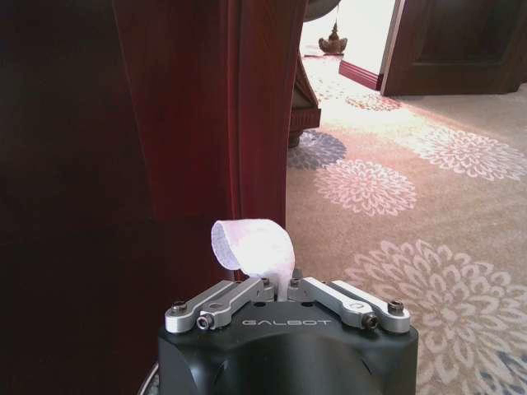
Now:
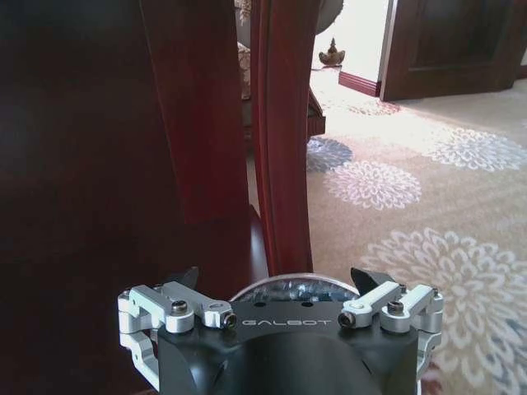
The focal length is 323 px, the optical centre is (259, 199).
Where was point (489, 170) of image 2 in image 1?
[489, 179]
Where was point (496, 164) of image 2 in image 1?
[497, 172]
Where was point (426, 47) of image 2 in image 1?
[433, 41]
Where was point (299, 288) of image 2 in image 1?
hidden
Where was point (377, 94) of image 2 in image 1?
[378, 87]
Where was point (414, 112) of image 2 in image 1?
[415, 110]
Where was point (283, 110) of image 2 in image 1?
[260, 108]
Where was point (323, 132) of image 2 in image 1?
[317, 125]
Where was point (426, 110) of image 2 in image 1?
[428, 109]
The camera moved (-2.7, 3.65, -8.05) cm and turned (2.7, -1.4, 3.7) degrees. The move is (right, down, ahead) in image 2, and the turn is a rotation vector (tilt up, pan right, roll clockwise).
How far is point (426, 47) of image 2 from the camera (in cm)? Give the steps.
Match in image 1: (433, 41)
Lens distortion: small
With the camera's turn undone = (433, 41) rotated by (-2.7, 1.4, -3.7) degrees = (429, 47)
Parallax in x = 429 - 426 = 3 px, too small to triangulate
Depth ≈ 174.8 cm
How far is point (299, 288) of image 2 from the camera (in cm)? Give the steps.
Match in image 1: hidden, so can't triangulate
Depth ≈ 41.6 cm
